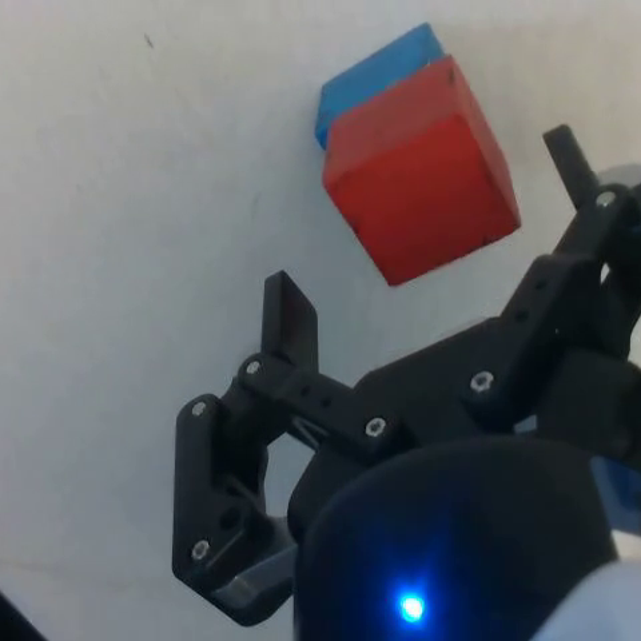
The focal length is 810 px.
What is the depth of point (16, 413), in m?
0.48
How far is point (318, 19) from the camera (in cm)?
32.5
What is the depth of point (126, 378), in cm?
45.7
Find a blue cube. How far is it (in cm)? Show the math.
Position in the image: (417, 47)
Endpoints: (316, 123), (432, 32)
Apparent span = √((432 - 316)² + (123 - 32)²) = 147 px
Physical span ≈ 5.7 cm
Depth = focal length × physical span / apparent span = 810 × 5.7 / 147 = 31.4 cm
